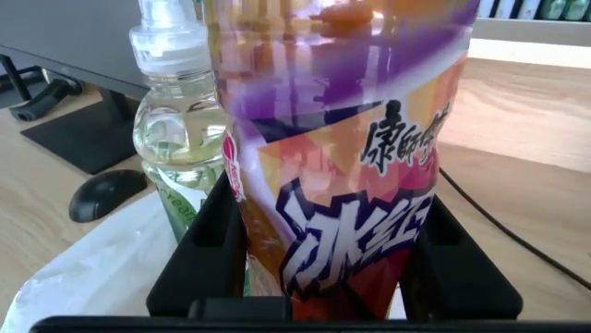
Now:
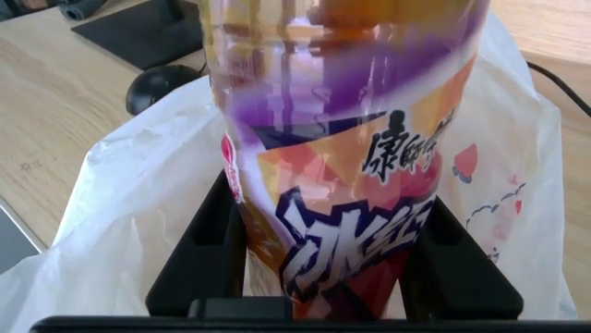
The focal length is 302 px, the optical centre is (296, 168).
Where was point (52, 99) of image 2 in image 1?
out of view
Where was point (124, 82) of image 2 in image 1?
[69, 188]
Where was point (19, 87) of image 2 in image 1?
out of view
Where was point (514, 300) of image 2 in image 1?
on the gripper
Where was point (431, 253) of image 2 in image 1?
on the gripper
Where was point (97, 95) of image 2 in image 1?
[40, 203]
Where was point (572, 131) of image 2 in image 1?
[458, 209]
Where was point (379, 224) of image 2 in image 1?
on the gripper
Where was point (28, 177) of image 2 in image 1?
out of view
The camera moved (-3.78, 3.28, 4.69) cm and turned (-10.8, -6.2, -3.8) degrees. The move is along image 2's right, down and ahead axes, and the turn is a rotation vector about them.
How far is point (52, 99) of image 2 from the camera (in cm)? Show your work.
Same point in image 1: out of view, so can't triangulate
Depth ~ 31.6 cm
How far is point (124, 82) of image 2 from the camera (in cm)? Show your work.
Same point in image 1: (69, 188)
Lens distortion: small
Corrected for the turn = (69, 188) rotated by (10.8, 6.2, 3.8) degrees = (116, 118)
Shift in y = 118 - 82 = 36 px
Pixels from centre = 118 - 168 = -50 px
Depth = (focal length * move down - pixels from centre * move ahead) / shift = (302 * 3.28 - (-50) * 4.69) / 36 = (990.56 - (-234.5)) / 36 = 1225.06 / 36 = 34.0 cm
